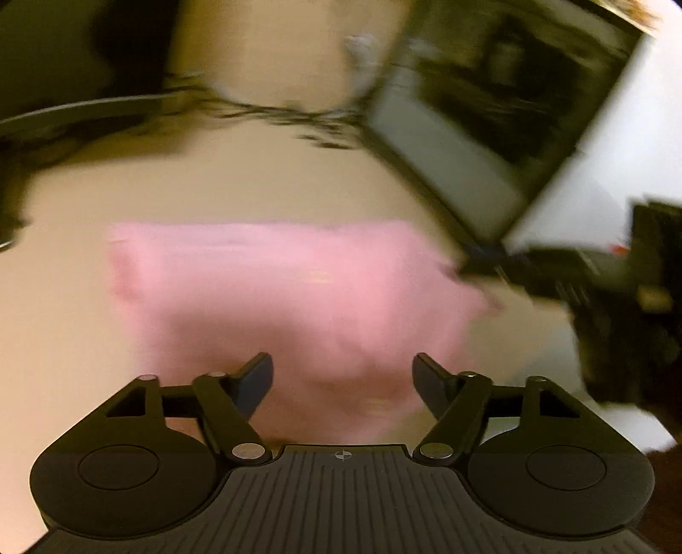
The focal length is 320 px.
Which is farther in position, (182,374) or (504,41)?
(504,41)

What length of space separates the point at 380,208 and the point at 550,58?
0.331 meters

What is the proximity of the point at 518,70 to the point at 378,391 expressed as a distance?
1.438 feet

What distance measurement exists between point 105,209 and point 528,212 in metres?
0.484

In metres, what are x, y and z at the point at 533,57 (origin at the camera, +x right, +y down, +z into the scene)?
(0.263, -0.299, 0.298)

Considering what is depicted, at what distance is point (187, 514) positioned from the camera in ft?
0.133

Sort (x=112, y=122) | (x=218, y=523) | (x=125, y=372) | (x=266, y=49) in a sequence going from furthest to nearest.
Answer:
1. (x=266, y=49)
2. (x=112, y=122)
3. (x=125, y=372)
4. (x=218, y=523)

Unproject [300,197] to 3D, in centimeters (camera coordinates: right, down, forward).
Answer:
(-4.5, -9.5, 37.0)

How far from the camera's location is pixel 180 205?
0.954 ft

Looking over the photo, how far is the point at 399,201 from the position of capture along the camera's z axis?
455 millimetres

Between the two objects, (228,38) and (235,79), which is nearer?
(228,38)

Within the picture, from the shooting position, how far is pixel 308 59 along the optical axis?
0.462m

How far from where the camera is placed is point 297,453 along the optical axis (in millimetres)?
61

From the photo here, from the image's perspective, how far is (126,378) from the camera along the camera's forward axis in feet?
0.569

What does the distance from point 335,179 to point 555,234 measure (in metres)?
0.395

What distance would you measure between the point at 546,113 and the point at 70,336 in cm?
54.2

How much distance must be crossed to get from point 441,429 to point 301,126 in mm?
534

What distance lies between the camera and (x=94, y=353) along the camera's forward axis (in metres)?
0.173

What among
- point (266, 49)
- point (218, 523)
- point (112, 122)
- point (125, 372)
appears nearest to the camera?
point (218, 523)

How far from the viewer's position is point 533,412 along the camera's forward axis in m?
0.068

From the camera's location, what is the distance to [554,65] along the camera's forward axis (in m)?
0.277

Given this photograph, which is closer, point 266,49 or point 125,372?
point 125,372

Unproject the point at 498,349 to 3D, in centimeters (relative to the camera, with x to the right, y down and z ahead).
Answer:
(18.2, 8.1, 32.9)
